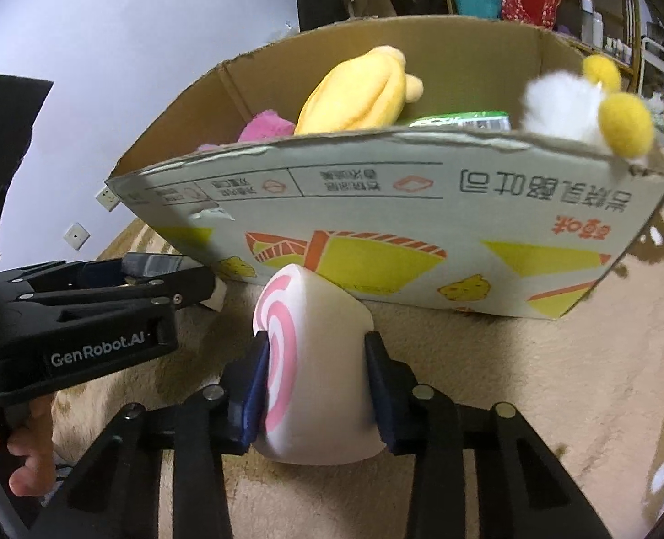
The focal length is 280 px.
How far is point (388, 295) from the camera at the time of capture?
0.464 feet

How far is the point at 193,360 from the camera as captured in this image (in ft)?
0.536

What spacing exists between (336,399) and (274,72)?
21.8 centimetres

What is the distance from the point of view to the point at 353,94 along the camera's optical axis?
4.58 inches

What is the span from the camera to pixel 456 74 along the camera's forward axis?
142 mm

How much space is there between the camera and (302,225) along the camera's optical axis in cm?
10.2

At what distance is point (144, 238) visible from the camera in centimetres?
27.0

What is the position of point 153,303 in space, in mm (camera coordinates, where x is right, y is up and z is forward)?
(-62, -12, 83)

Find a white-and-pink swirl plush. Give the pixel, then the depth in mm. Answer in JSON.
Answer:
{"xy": [314, 357], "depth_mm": 91}

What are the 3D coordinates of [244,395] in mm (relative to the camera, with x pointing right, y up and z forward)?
(-26, -38, 76)

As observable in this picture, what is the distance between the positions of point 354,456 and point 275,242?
0.310ft

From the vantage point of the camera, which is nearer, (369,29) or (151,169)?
(151,169)

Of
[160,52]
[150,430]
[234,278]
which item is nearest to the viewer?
[150,430]

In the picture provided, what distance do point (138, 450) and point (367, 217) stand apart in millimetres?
98

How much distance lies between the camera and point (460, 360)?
12.9 cm

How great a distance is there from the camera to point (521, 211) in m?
0.066

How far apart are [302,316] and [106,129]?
3.435ft

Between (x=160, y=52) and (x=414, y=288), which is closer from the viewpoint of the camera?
(x=414, y=288)
